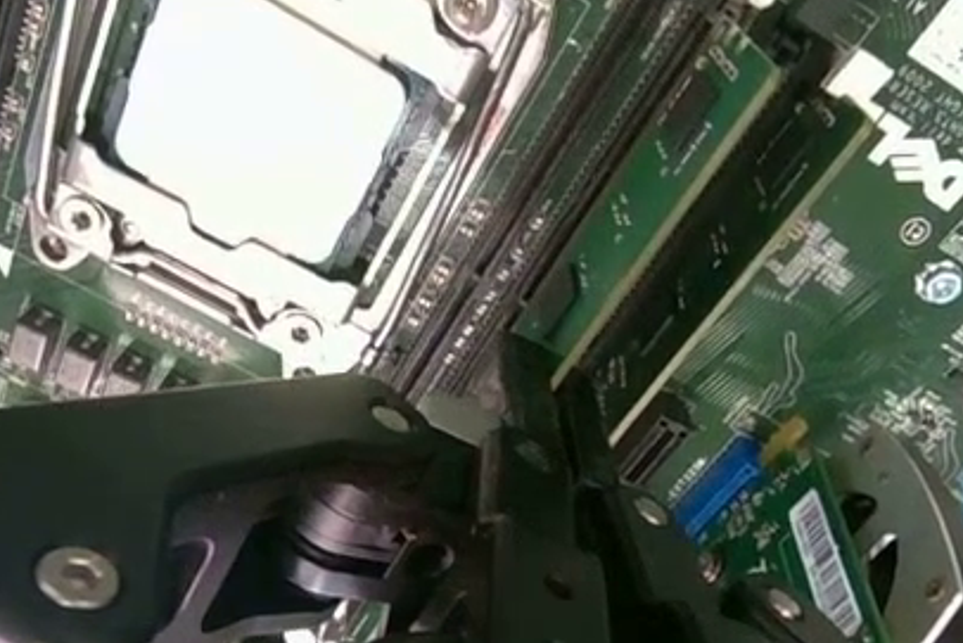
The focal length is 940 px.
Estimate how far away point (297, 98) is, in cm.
15.9
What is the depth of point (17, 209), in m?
0.184
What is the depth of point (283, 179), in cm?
16.8
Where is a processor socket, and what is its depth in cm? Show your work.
Location: (307, 67)
Opposite edges: (80, 69), (486, 155)
Size in pixels = √((486 - 80)² + (155 - 69)²) = 415 px
Actual size ≈ 7.2 cm
Depth = focal length × actual size / size in pixels = 940 × 7.2 / 415 = 16.3 cm
